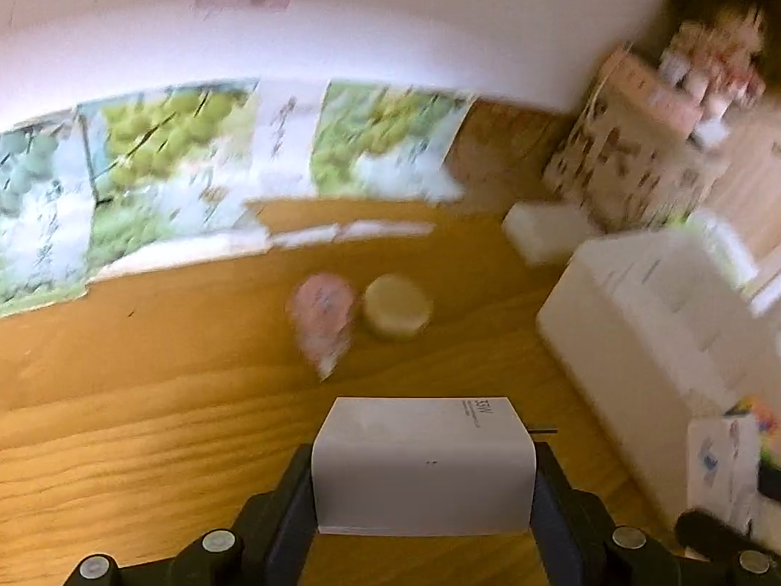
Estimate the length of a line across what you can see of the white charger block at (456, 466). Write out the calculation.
True span ~ 5.2 cm
Edges: (312, 466), (535, 466)
Span in pixels = 535 - 312 = 223 px
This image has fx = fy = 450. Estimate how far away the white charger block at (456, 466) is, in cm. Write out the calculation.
Depth = focal length * true span / span in pixels = 450 * 5.2 / 223 = 10.5 cm
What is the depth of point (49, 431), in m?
0.201
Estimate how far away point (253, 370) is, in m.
0.277
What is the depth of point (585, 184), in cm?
49.0
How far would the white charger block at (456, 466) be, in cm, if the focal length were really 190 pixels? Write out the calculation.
Depth = focal length * true span / span in pixels = 190 * 5.2 / 223 = 4.4 cm
